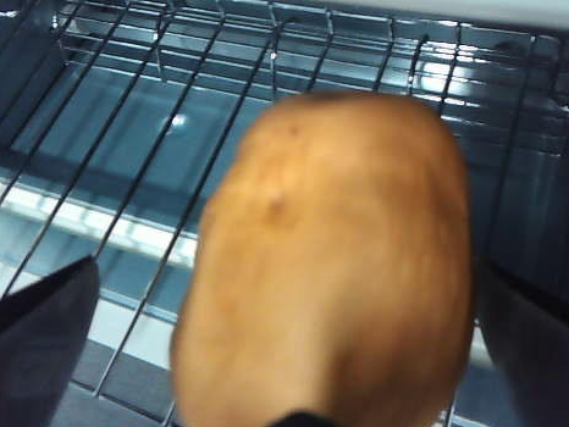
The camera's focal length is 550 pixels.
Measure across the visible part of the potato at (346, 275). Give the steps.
True size ≈ 5.3 cm
Edges: (193, 275), (474, 275)
Size in the image = 474 - 193 = 281 px
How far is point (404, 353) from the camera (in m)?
0.090
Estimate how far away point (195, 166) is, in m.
0.244
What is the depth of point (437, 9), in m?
0.059
